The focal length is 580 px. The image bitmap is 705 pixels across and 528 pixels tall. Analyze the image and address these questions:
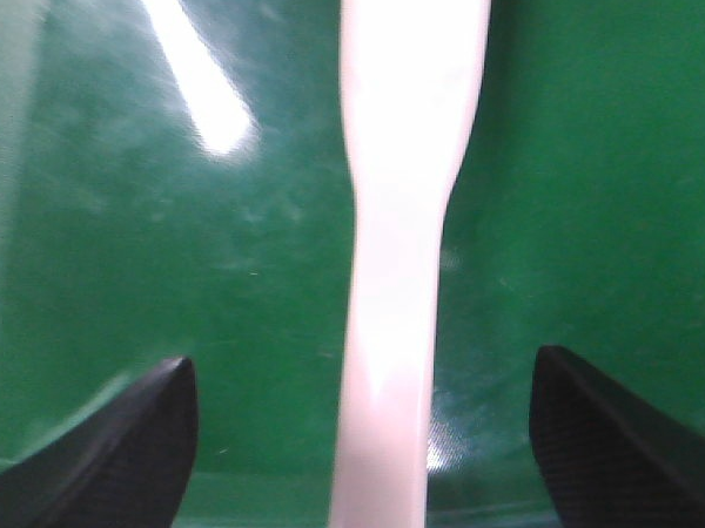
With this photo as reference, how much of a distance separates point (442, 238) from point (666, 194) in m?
0.08

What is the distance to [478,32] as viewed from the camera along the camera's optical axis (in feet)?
0.52

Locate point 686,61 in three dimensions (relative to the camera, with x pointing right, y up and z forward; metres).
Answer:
(0.119, 0.072, 0.205)

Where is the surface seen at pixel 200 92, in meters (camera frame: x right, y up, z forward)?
(-0.056, 0.063, 0.213)

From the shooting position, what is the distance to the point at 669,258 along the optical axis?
0.725ft

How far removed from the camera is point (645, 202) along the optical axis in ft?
0.71

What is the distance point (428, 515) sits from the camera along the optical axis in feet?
0.79

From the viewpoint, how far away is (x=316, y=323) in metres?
0.23

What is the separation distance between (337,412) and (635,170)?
0.15 m

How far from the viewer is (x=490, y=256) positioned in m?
0.22

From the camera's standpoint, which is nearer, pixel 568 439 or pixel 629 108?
pixel 568 439

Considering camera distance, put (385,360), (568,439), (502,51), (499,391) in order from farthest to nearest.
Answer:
(499,391) → (502,51) → (385,360) → (568,439)

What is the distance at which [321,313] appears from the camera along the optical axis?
0.759 ft

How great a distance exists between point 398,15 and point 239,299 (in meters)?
0.13

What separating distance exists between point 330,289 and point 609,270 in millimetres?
107

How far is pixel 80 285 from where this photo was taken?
23.1 cm

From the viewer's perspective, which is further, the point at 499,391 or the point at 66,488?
the point at 499,391

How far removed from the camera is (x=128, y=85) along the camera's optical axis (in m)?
0.21

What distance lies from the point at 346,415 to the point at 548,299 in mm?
104

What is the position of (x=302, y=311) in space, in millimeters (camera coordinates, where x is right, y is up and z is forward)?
(-20, -19, 232)

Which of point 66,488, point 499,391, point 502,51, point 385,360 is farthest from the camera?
point 499,391

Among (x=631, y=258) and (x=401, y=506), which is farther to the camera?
(x=631, y=258)
